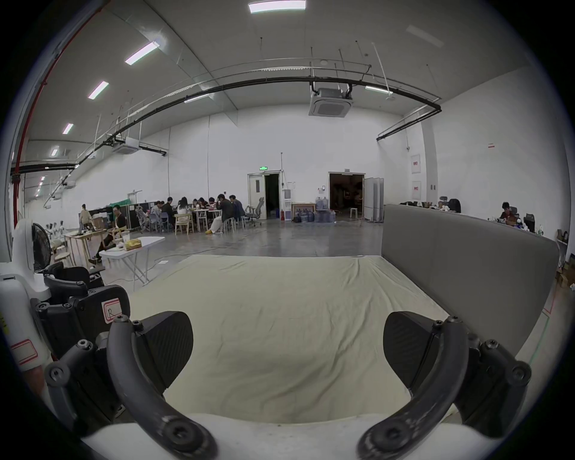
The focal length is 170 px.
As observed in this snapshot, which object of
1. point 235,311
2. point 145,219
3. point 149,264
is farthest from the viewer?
point 145,219

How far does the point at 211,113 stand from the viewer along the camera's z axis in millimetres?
6218

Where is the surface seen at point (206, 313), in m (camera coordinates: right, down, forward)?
(-0.430, 0.441, 0.767)

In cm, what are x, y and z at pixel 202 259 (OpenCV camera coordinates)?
(-84.5, 29.1, 154.0)

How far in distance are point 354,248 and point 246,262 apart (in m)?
2.660

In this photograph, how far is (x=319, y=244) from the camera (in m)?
3.782

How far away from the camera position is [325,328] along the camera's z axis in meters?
0.681

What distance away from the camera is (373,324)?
65.7 centimetres

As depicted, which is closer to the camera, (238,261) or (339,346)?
(339,346)

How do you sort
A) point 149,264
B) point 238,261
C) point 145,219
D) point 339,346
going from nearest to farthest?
point 339,346, point 238,261, point 149,264, point 145,219

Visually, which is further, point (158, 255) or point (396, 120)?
point (396, 120)

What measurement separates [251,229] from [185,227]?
7.909 ft

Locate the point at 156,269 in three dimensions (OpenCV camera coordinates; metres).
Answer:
(-2.235, 0.678, 2.287)

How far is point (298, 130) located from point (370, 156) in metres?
3.393

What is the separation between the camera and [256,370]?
1.521 feet

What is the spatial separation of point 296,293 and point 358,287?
0.407 meters

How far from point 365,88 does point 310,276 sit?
6891 mm

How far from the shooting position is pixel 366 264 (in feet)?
4.344

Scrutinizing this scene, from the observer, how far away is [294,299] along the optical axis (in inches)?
36.46

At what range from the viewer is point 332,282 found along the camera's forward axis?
109.0 centimetres

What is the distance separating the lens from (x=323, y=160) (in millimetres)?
6735

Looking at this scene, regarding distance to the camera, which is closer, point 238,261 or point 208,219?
point 238,261

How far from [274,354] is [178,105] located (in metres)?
8.375
